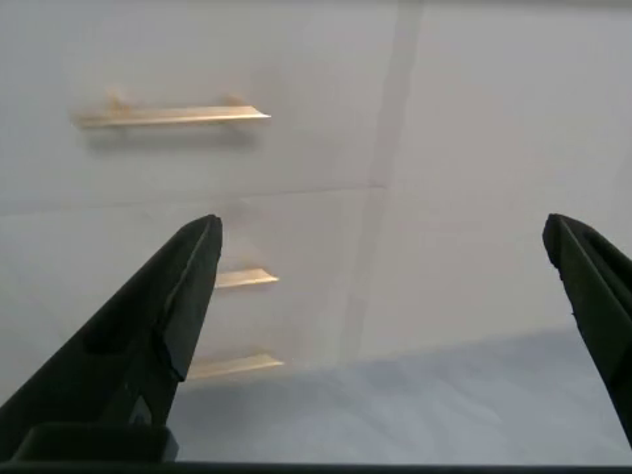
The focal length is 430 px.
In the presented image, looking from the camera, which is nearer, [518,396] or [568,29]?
[568,29]

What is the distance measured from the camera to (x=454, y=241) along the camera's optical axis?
645mm

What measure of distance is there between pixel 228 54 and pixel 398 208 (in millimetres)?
291

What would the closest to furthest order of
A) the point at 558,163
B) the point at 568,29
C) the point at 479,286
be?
the point at 568,29
the point at 558,163
the point at 479,286

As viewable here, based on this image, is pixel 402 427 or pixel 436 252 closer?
pixel 436 252

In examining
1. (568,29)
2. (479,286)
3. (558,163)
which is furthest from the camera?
(479,286)

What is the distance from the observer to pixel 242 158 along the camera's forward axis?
1.504 feet

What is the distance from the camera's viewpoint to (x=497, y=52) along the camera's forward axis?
41.1 centimetres

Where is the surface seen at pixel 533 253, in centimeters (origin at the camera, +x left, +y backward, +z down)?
(-37.7, -71.2, 2.9)

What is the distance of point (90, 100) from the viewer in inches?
15.14

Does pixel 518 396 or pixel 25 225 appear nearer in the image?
pixel 25 225

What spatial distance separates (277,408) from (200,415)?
15.5cm

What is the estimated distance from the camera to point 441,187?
0.55 metres

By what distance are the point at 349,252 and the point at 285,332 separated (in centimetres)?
20.4

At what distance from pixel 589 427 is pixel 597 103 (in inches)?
28.27

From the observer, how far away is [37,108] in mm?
381

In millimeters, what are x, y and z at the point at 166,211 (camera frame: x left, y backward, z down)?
(163, -488, -28)

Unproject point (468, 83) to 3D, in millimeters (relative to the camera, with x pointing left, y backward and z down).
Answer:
(-160, -437, -161)

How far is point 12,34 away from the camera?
0.34 meters

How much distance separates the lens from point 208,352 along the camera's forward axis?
2.326 ft

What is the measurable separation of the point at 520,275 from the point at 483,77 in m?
0.45

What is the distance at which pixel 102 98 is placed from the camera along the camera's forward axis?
385 millimetres

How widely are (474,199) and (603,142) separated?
0.18 m
